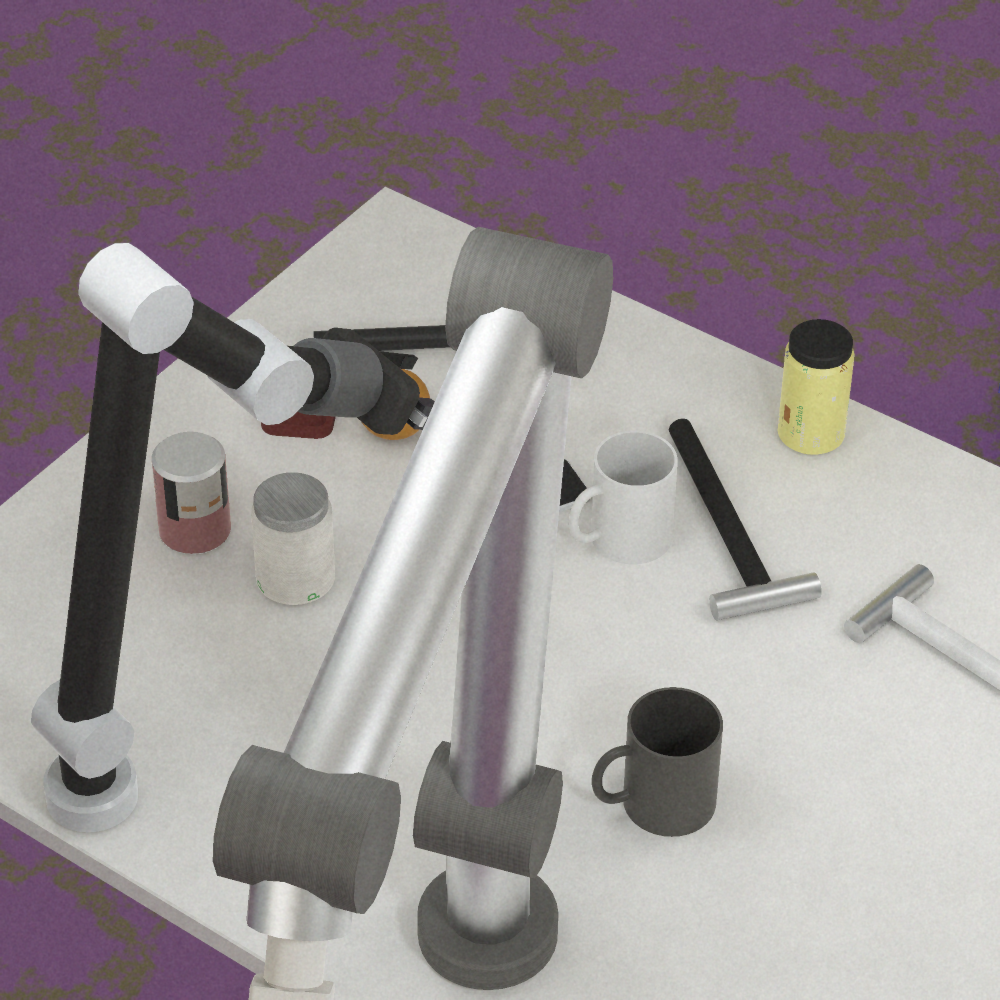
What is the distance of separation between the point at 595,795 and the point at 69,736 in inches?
19.15

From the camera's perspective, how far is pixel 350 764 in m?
2.051

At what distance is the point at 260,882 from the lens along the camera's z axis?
2045mm

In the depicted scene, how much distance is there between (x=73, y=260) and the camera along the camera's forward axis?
4783mm

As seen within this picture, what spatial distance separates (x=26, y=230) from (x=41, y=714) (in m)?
2.271

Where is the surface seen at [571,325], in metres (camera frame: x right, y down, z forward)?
(0.054, -0.131, 2.203)

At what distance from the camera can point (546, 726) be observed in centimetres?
284.2

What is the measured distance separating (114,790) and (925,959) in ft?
2.494

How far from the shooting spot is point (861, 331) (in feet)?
15.317

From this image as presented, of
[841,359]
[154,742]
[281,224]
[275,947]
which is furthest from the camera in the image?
[281,224]

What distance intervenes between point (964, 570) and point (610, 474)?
374 mm

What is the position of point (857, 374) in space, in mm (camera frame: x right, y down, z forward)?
(558, -196, 4595)

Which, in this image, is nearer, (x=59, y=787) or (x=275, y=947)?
(x=275, y=947)

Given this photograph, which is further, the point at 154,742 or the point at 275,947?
the point at 154,742

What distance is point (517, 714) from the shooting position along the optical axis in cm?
243.8

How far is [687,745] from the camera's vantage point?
9.114ft

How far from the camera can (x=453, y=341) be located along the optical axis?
224.9 centimetres
